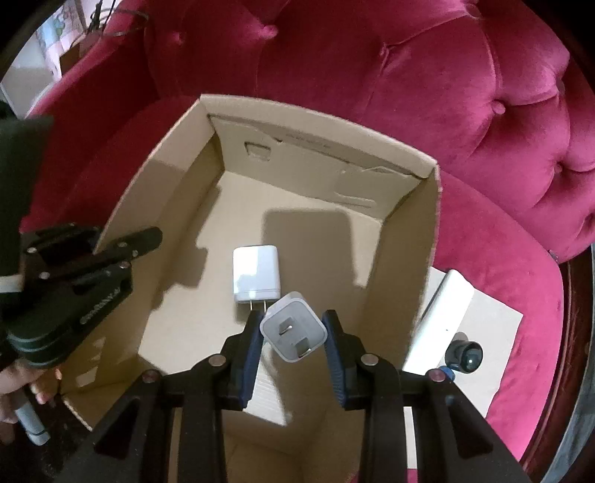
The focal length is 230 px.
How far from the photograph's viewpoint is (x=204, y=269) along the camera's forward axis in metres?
0.228

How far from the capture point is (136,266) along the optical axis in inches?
6.56

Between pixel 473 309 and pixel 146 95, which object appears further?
pixel 146 95

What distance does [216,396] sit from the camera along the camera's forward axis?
58mm

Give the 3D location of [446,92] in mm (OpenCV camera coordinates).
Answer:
(204, -219, 192)

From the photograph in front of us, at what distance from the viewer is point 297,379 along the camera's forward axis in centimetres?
20.0

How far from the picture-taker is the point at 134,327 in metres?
0.184

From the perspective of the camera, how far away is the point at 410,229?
0.549 feet

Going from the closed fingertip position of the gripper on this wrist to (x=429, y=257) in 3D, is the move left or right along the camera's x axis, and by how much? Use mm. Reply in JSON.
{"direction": "right", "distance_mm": 81}

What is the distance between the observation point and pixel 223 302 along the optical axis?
0.220 meters

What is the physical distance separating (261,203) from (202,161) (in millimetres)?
82

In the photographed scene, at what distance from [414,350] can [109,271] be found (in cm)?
26.0

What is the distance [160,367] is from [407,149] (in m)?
0.308

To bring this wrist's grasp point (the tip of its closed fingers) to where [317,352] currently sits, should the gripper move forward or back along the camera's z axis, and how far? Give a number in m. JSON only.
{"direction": "forward", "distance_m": 0.080}

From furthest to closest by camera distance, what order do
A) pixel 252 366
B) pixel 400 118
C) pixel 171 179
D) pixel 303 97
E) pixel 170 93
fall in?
pixel 170 93 > pixel 303 97 > pixel 400 118 > pixel 171 179 > pixel 252 366

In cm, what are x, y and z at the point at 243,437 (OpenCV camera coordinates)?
(-5.2, 18.6, 17.8)

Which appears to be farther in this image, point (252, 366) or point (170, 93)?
point (170, 93)

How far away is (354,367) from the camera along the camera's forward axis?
0.070 m

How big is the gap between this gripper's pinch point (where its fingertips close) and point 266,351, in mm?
99

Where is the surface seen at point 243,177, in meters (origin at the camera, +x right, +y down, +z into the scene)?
(-0.061, -0.097, 0.262)

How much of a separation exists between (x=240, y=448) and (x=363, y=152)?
294 mm

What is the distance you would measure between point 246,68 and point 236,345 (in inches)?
15.51

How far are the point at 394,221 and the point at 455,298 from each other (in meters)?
0.115

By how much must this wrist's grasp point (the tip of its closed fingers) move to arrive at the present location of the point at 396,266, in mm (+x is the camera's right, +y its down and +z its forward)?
(83, -28, 44)

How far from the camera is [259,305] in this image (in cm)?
21.7

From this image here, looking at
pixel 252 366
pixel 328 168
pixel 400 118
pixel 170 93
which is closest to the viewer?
pixel 252 366

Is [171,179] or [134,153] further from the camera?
[134,153]
